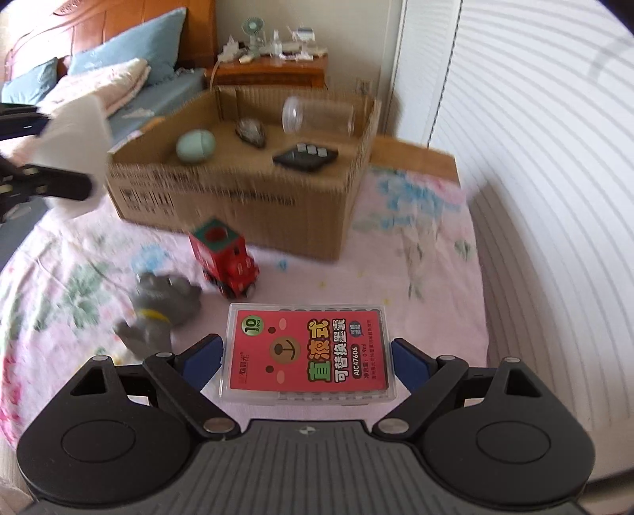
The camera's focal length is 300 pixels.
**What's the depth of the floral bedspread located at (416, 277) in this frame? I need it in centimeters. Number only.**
24.3

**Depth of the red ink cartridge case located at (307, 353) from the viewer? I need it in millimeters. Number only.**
136

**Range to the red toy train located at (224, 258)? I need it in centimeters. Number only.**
20.4

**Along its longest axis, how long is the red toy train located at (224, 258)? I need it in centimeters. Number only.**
6.3

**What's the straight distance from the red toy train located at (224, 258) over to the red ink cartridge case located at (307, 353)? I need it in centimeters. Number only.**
10.2

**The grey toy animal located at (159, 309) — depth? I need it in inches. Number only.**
7.3

